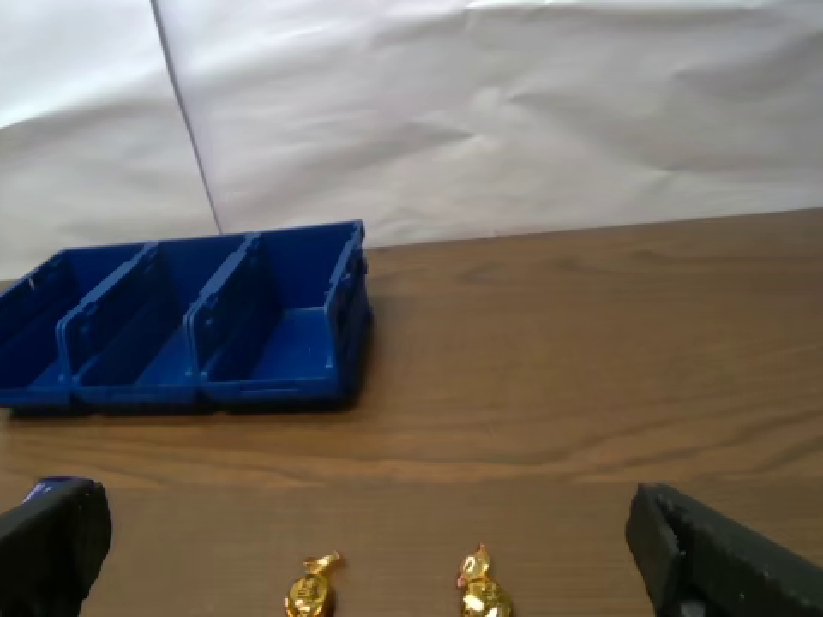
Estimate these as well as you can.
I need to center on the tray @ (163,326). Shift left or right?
left
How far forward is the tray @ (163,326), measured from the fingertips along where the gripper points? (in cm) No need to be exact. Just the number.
36
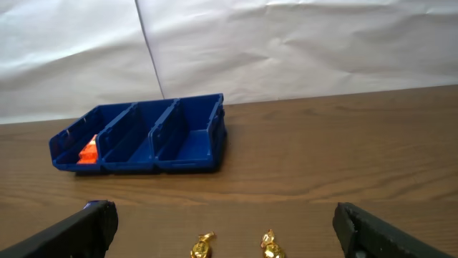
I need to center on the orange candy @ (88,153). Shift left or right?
left
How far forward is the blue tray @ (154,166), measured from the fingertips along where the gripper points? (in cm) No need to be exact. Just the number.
24
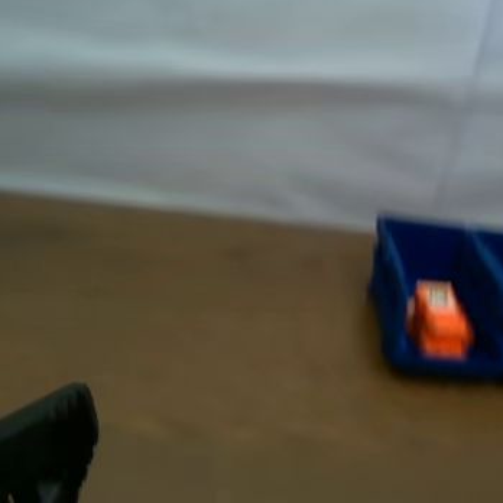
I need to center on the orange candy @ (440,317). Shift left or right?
right
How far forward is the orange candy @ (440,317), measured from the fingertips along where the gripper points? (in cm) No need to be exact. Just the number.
26
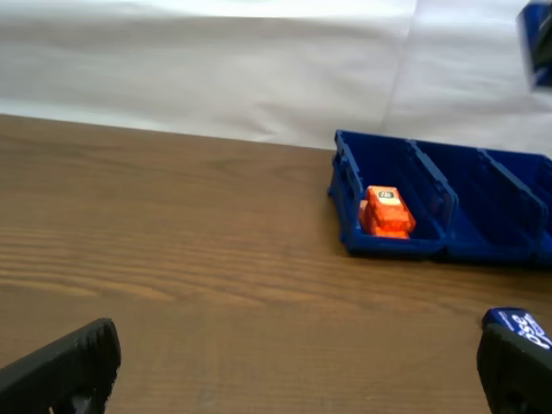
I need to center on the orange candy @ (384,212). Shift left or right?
right
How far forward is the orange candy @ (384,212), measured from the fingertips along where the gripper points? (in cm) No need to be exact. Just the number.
28
